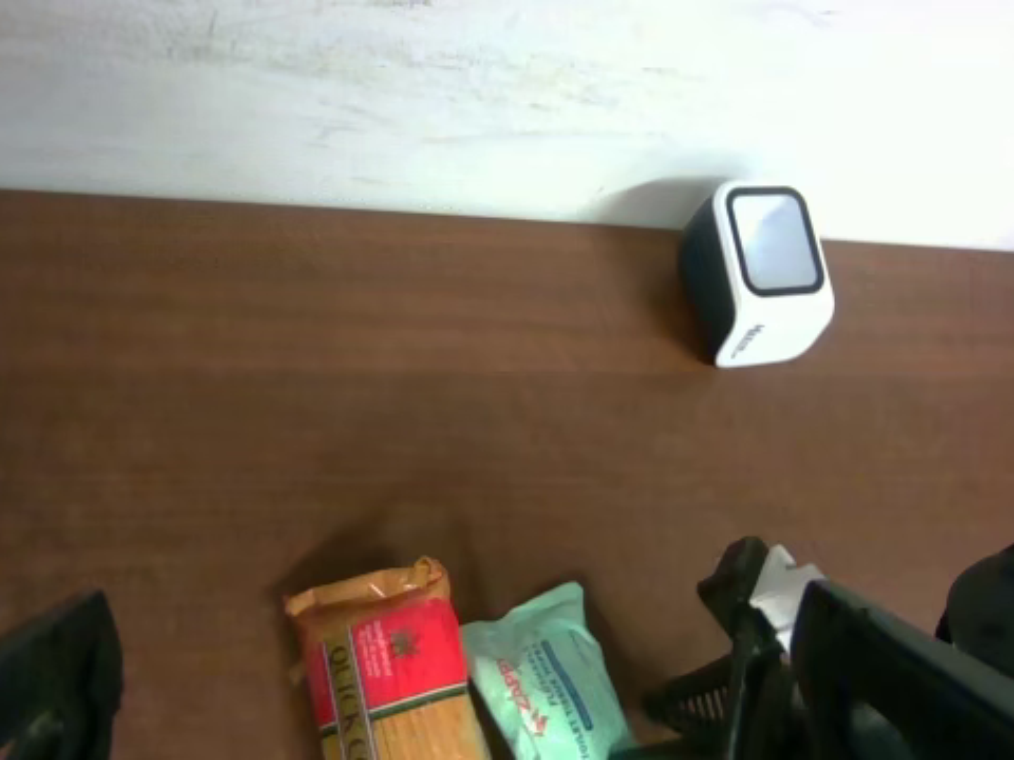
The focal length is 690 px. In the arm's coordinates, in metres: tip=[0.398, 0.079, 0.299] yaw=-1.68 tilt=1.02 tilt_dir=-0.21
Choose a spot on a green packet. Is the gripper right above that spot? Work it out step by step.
Green packet: pixel (535, 655)
Where the gripper would land: (350, 757)
Error right in the picture ~ 0.091 m
Error up in the picture ~ 0.048 m
Picture right, in the arm's axes = (cos(yaw), sin(yaw)) = (cos(-1.68), sin(-1.68)) = (-0.109, -0.994)
Picture up, in the arm's axes = (-sin(yaw), cos(yaw)) = (0.994, -0.109)
Move = error right * picture right + error up * picture up = 0.091 * (-0.109, -0.994) + 0.048 * (0.994, -0.109) = (0.038, -0.096) m
Target = tip + move = (0.398, 0.079) + (0.038, -0.096) = (0.436, -0.017) m
Distance to move = sqrt(0.038**2 + (-0.096)**2) = 0.103 m
Lined up (within 0.02 m)? 0.103 >= 0.02, so no
